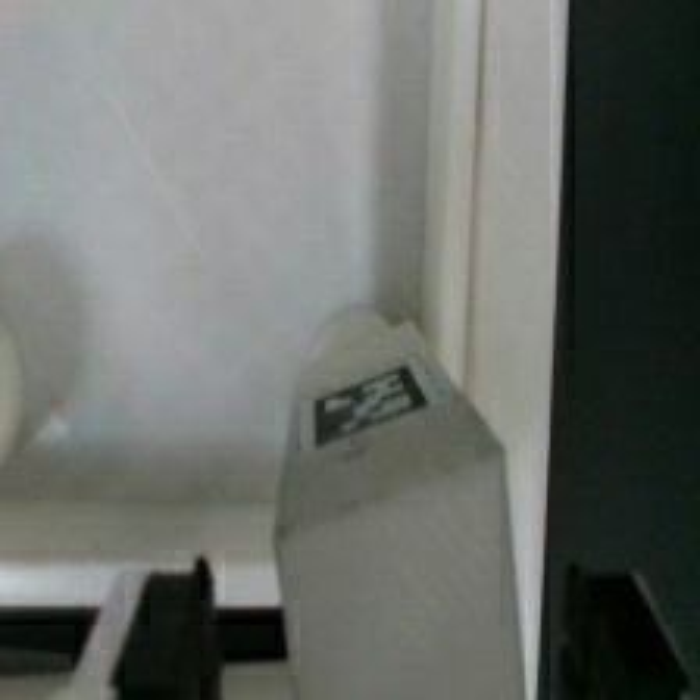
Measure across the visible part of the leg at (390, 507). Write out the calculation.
Physical size ≈ 3.1 cm
Opposite edges: (275, 518), (506, 498)
Apparent size = √((506 - 275)² + (518 - 498)²) = 232 px
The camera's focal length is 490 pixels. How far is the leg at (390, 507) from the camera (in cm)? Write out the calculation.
Distance from the camera = focal length · physical size / apparent size = 490 · 3.1 / 232 = 6.5 cm
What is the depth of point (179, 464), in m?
0.14
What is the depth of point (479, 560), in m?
0.07
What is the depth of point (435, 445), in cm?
7.2
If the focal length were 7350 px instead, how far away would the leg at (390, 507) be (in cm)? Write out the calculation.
Distance from the camera = focal length · physical size / apparent size = 7350 · 3.1 / 232 = 98.2 cm
